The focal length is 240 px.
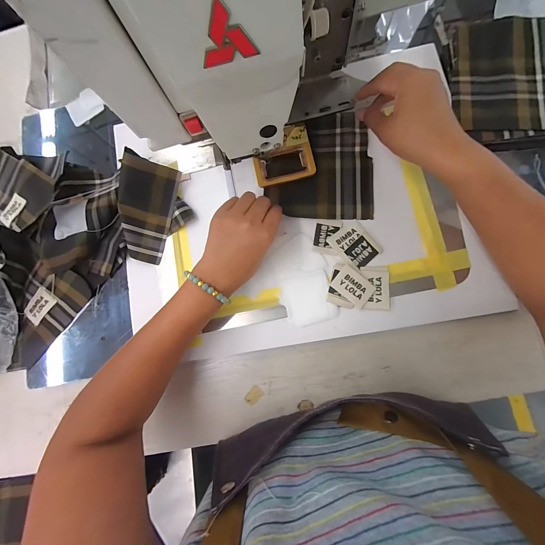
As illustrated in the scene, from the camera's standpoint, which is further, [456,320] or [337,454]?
[456,320]

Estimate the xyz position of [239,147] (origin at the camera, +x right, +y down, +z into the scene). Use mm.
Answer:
(-36, -134, 260)

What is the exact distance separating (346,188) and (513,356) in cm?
29.3

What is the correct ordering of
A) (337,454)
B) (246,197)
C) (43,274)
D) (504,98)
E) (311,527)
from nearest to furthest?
(311,527) < (337,454) < (246,197) < (504,98) < (43,274)

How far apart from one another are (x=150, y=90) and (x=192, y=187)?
183mm

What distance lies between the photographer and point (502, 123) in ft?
1.02

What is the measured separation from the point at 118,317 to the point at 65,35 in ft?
1.01

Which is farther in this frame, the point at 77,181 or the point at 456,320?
the point at 77,181

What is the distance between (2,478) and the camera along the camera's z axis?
1.185 ft

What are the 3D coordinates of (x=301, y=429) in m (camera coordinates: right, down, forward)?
(0.028, 0.152, 0.234)

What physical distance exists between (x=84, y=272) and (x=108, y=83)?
279 mm

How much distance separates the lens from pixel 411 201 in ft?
1.06

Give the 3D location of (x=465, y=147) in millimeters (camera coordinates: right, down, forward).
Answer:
(199, -129, 250)

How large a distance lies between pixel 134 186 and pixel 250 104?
205mm

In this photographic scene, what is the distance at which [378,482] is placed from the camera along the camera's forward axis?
185 millimetres

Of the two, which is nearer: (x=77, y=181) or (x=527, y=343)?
(x=527, y=343)

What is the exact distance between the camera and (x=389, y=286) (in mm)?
310

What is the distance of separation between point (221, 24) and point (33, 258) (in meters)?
0.42

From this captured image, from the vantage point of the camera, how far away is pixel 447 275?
1.006 ft

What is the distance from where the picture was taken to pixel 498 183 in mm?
246

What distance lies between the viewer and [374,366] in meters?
0.32

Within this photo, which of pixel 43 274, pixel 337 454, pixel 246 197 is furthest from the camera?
pixel 43 274

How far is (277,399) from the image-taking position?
12.99 inches
